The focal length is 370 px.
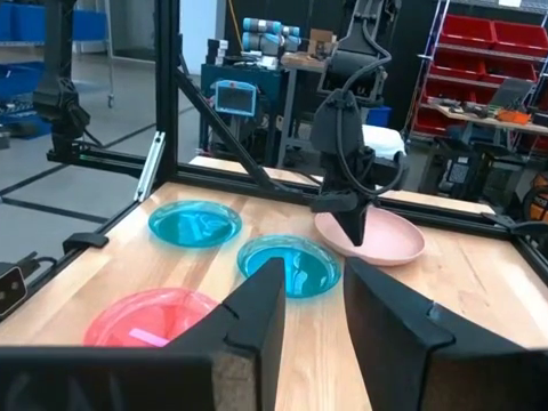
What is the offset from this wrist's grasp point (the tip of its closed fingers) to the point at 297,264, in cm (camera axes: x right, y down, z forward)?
(2.4, 7.0, 45.2)

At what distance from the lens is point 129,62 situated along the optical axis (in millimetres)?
5160

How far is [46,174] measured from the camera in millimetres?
2606

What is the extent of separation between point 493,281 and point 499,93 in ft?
11.126

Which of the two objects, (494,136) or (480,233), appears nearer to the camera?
(480,233)

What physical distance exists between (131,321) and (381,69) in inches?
17.04

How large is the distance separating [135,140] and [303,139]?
4.910ft

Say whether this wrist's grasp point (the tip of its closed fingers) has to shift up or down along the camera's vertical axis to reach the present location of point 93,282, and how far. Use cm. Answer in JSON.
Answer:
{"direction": "down", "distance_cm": 8.0}

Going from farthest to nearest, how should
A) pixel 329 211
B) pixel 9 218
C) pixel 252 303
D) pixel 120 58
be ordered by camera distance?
pixel 120 58
pixel 9 218
pixel 329 211
pixel 252 303

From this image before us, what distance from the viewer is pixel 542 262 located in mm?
628

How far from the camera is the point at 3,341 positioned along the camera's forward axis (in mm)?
375

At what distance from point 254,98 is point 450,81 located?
6.861 feet

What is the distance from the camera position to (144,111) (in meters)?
4.134

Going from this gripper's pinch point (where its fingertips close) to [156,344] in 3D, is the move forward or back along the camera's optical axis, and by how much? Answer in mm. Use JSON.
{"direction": "forward", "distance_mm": 287}

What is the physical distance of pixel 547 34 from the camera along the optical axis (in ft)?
11.489

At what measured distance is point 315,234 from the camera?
0.651 meters

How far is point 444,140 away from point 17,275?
10.174 feet

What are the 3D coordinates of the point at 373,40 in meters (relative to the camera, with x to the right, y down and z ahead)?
(0.132, -0.218, 0.484)

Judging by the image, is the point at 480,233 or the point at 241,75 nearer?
the point at 480,233

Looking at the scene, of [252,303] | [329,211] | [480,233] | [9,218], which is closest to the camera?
[252,303]

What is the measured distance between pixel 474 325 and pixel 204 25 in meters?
4.315

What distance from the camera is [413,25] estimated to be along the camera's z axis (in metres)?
3.501

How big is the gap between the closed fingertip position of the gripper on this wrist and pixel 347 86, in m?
0.368

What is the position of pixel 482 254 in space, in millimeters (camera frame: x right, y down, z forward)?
(375, 87, 655)

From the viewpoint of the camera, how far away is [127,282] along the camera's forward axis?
48.0 centimetres

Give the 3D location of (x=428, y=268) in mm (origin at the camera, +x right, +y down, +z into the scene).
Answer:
(252, 103, 594)

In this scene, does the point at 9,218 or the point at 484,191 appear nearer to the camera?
the point at 9,218
